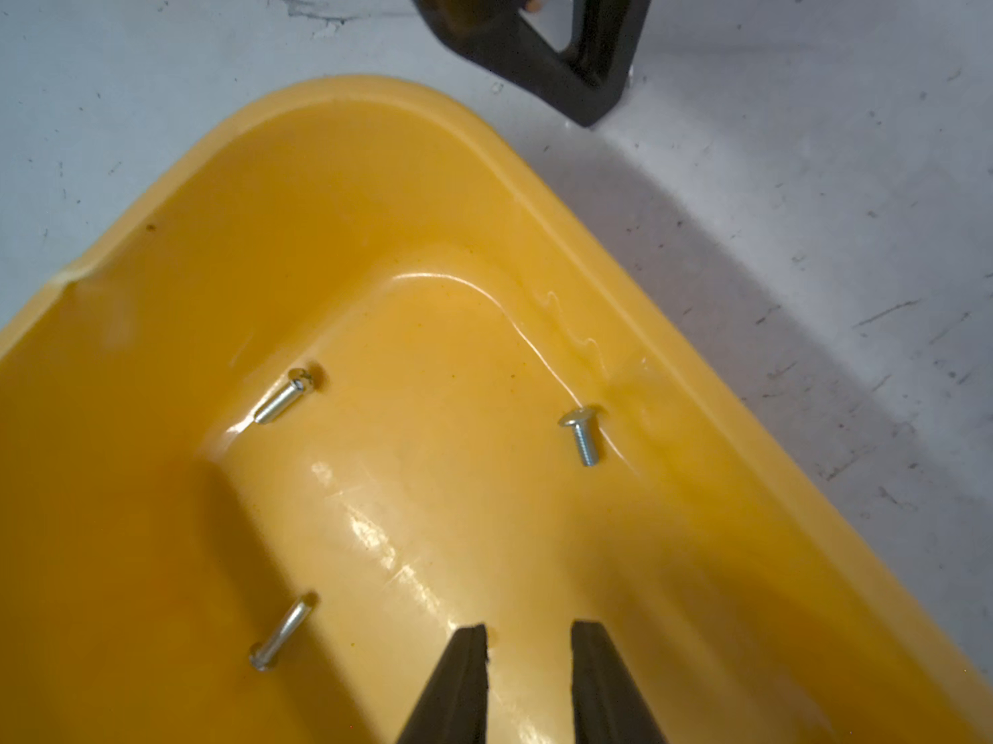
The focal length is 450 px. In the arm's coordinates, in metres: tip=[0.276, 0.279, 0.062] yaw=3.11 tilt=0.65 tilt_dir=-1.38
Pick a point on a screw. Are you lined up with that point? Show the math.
Screw: at (579, 416)
Going straight down, the gripper lands at: (551, 596)
Gap right in the image ~ 0.009 m
Gap up in the image ~ 0.051 m
Image right, in the arm's axes = (cos(yaw), sin(yaw)) = (cos(3.11), sin(3.11)) = (-1.000, 0.032)
Image up, in the arm's axes = (-sin(yaw), cos(yaw)) = (-0.032, -1.000)
Move = gap right * image right + gap up * image up = 0.009 * (-1.000, 0.032) + 0.051 * (-0.032, -1.000) = (-0.011, -0.051) m
Goal = tip + move = (0.276, 0.279) + (-0.011, -0.051) = (0.265, 0.228) m
Distance to move = sqrt((-0.011)**2 + (-0.051)**2) = 0.052 m
Lined up (within 0.02 m)? 0.052 >= 0.02, so no
